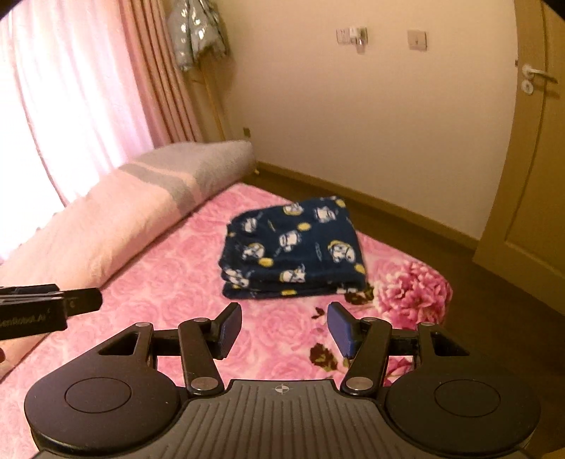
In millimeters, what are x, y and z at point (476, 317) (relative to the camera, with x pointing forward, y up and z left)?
(891, -318, -872)

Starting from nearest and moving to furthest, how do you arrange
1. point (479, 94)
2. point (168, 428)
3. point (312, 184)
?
point (168, 428)
point (479, 94)
point (312, 184)

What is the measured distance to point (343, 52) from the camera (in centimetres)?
105.9

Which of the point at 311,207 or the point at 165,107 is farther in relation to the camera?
the point at 165,107

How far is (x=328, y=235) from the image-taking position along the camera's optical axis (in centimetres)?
56.8

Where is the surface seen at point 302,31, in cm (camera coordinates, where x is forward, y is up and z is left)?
(110.5, 118.3, -13.0)

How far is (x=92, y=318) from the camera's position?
0.562 metres

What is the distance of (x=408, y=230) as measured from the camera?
4.574 ft

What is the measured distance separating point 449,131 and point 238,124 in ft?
5.138

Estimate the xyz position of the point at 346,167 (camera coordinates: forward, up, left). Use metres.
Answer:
(1.554, 0.482, -0.421)

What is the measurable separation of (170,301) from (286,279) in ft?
0.950

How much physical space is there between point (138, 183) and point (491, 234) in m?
1.527

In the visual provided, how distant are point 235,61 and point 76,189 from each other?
1.394m

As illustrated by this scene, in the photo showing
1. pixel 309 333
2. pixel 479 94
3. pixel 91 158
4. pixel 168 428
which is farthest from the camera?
pixel 91 158

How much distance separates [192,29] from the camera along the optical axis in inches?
46.36

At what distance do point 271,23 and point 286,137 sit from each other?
2.671ft

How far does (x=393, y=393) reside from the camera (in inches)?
2.08

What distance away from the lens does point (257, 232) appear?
61.9 cm

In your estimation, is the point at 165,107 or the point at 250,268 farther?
the point at 165,107

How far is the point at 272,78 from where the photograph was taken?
1461 millimetres

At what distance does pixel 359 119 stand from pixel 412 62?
46.1cm

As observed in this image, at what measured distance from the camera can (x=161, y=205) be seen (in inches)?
29.92

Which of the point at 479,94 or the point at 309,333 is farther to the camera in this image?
the point at 479,94
